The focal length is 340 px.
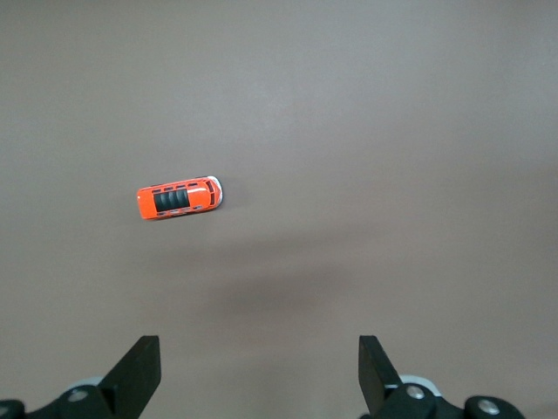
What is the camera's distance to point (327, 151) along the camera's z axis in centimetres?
54.9

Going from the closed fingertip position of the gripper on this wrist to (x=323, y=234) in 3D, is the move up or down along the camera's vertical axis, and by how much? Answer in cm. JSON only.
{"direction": "up", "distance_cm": 2.7}

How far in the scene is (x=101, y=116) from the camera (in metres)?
0.53

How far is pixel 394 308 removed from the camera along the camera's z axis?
593 millimetres

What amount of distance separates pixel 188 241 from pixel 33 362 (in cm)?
34.9

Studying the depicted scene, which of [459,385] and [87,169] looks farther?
[459,385]

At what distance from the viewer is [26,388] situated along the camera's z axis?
0.59 metres

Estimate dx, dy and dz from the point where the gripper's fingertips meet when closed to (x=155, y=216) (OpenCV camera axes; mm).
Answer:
(-181, -58, 347)

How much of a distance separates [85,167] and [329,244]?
418 millimetres

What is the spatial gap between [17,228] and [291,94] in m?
0.50

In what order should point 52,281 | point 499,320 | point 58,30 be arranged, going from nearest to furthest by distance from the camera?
point 58,30 < point 52,281 < point 499,320

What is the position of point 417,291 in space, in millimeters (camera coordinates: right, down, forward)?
(237, 136, 590)

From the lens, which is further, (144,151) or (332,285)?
(332,285)

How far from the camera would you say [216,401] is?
606 mm

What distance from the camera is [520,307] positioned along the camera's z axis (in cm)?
59.9

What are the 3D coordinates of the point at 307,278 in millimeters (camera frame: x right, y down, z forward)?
(44, 112, 580)

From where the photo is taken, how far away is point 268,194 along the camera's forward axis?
55.7cm

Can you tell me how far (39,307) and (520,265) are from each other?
83.4cm

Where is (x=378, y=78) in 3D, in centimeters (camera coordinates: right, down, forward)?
(15.4, -21.5, 53.5)

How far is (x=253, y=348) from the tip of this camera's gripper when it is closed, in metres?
0.47

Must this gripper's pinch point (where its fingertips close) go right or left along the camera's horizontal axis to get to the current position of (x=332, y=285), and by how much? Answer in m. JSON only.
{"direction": "right", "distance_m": 0.098}

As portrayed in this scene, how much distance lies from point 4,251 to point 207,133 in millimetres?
390

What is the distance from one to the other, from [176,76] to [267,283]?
0.36m

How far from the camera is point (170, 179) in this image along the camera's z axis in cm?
54.8

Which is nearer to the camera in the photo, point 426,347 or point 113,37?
point 113,37

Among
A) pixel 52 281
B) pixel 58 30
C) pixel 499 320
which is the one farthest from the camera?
pixel 499 320

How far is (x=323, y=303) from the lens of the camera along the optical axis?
58.7cm
